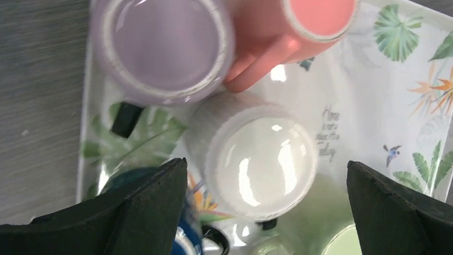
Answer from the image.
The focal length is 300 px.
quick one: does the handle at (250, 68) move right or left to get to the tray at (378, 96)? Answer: right
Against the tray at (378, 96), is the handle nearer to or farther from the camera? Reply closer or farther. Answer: closer
